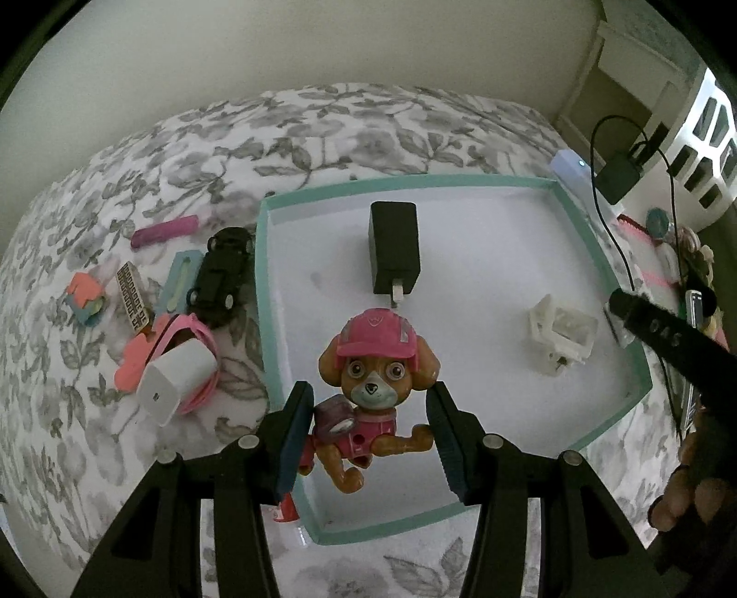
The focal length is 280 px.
1. I need the actual distance from the pink stick at (164, 232) to point (302, 179), not the on-screen one.
(A) 1.353 m
(B) 0.637 m
(C) 0.141 m
(D) 0.300 m
C
2. I need to know if the black charger at (395, 255) is closer than 0.1 m to the camera.
(A) Yes
(B) No
B
3. Give me the depth of the teal-rimmed white tray at (260, 295).
(A) 0.076 m
(B) 0.162 m
(C) 0.345 m
B
4. the camera and the pink stick at (164, 232) more than 0.3 m apart?
(A) Yes
(B) No
B
5. From the viewpoint of this shot, is the black toy car at (221, 272) under 0.4 m away?
(A) No
(B) Yes
B
6. What's the camera's distance to the pink helmet at (377, 335)?
(A) 0.290 m
(B) 0.172 m
(C) 0.490 m
(D) 0.102 m
D
7. What is the depth value of point (544, 377)?
(A) 0.094 m
(B) 0.176 m
B
